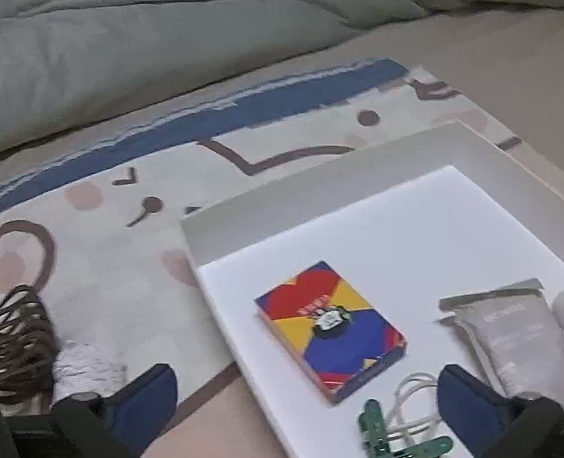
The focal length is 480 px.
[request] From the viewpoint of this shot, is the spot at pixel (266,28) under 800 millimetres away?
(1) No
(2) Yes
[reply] (2)
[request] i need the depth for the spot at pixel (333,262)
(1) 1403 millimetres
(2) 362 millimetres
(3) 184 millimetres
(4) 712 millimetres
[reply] (2)
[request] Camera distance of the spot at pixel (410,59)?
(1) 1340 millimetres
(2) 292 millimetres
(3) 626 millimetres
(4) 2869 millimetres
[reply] (3)
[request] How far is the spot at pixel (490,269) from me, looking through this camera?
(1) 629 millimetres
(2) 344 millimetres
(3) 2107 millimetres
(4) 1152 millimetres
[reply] (2)
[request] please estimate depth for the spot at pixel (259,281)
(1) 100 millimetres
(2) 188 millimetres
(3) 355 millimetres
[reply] (3)
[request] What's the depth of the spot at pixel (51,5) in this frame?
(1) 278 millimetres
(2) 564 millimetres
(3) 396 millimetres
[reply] (2)
